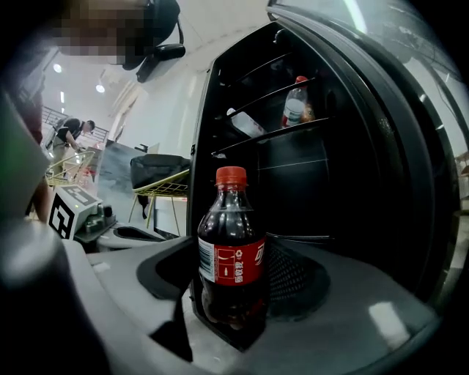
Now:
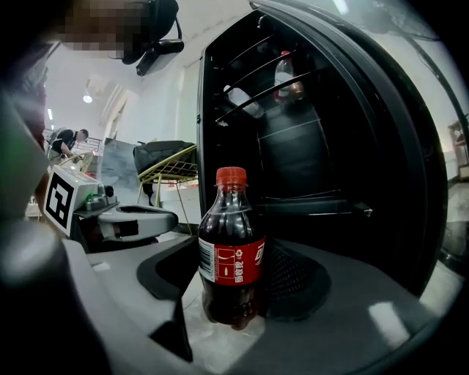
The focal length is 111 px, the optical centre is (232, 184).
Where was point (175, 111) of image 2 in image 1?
[181, 118]
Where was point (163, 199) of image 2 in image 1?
[158, 207]
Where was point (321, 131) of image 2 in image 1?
[326, 169]
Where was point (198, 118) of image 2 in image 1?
[193, 148]
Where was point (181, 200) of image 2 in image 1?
[175, 214]
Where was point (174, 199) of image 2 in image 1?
[168, 209]
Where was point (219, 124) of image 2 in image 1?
[215, 156]
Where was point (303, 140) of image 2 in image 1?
[305, 178]
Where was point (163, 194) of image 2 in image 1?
[158, 203]
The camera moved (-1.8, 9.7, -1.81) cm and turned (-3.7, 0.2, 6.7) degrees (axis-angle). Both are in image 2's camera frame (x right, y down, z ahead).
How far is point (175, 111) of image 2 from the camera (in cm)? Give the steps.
Match in image 1: (181, 118)
Lens distortion: too large to triangulate
Estimated depth ≈ 117.1 cm
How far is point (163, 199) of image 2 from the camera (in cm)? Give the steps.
Match in image 1: (158, 207)
Lens distortion: too large to triangulate
Estimated depth ≈ 100.3 cm
